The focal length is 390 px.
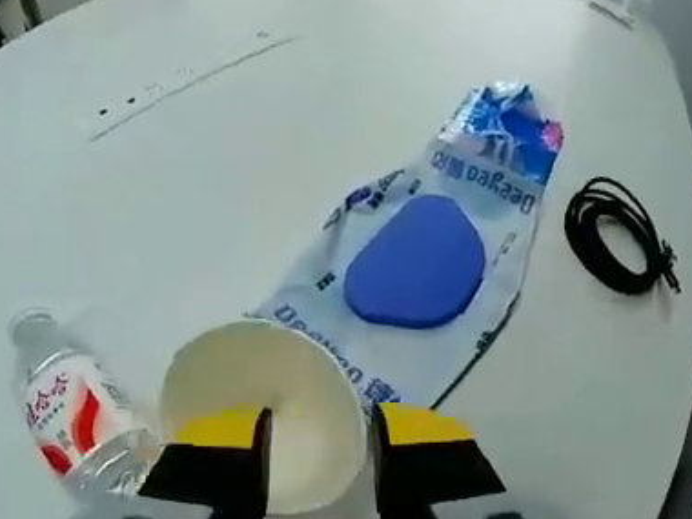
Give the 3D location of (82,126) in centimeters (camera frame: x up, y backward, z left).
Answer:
(13.6, -31.5, 27.3)

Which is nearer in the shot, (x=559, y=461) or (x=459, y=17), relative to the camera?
(x=559, y=461)

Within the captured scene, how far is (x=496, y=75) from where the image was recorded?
0.422 metres

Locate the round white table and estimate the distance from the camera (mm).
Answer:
(91, 170), 281 mm

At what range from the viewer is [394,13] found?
1.681 ft

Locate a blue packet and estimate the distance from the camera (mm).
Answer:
(503, 133), 281 mm

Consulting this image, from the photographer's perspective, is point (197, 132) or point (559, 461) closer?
point (559, 461)

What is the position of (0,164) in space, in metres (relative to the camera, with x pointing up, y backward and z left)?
(0.097, -0.280, 0.371)

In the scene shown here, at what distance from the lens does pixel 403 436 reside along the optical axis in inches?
3.70

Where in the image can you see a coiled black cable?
[620,210]

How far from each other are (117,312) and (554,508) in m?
0.297

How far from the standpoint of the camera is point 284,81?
0.368 meters

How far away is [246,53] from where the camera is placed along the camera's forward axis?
1.315 feet

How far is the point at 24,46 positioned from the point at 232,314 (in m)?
0.748

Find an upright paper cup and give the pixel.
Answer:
(264, 385)

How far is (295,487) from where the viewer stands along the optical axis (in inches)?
4.31

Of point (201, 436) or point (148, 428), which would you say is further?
point (148, 428)

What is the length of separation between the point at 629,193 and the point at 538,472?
26.0 centimetres

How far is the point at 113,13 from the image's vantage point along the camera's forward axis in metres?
0.509

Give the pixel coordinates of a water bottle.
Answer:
(79,416)

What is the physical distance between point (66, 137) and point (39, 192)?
79 millimetres

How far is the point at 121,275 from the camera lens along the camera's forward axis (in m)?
0.229
